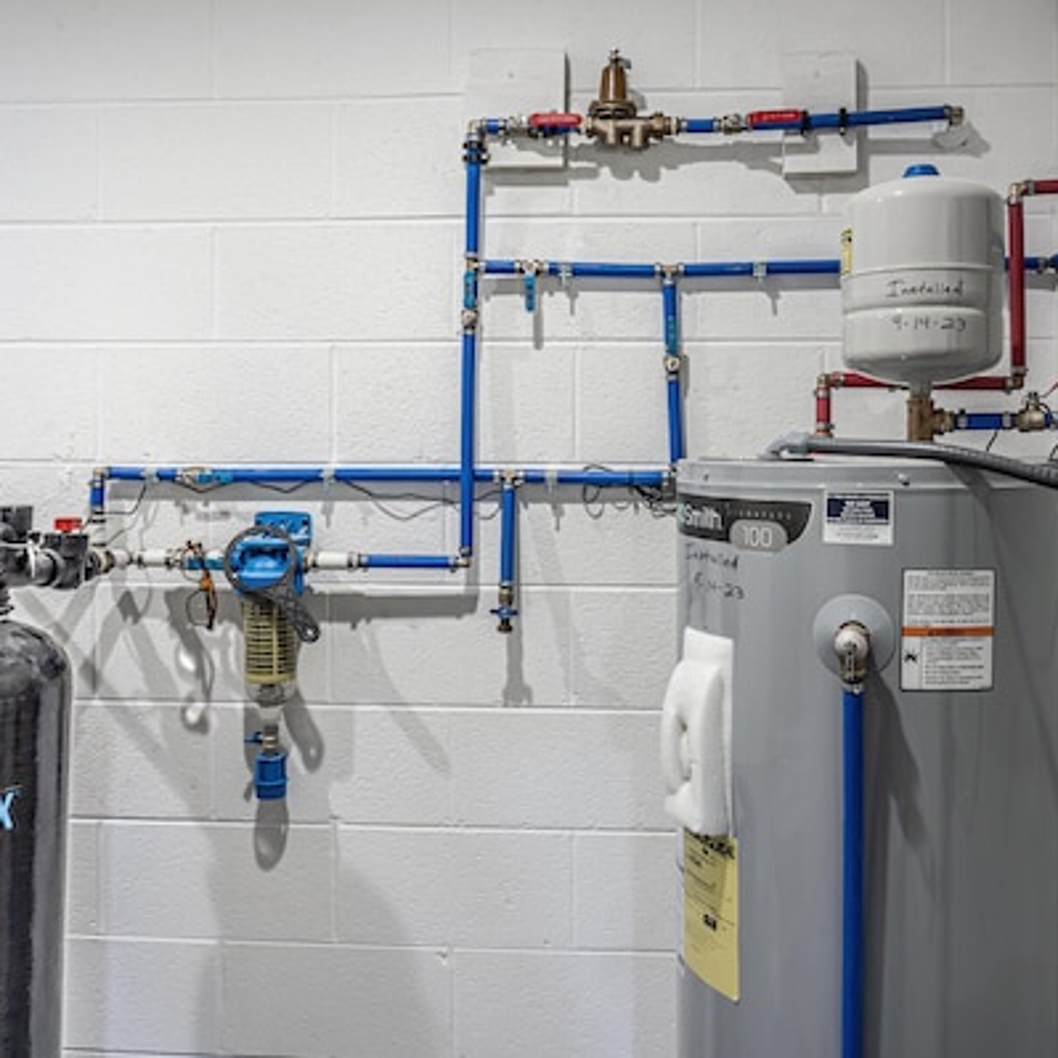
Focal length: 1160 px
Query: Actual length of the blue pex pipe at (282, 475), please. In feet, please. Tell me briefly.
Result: Roughly 2 feet at its longest.
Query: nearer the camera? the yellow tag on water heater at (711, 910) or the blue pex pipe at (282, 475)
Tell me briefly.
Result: The yellow tag on water heater is closer.
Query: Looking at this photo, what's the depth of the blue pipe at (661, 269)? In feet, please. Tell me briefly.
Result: Estimated at 6 feet.
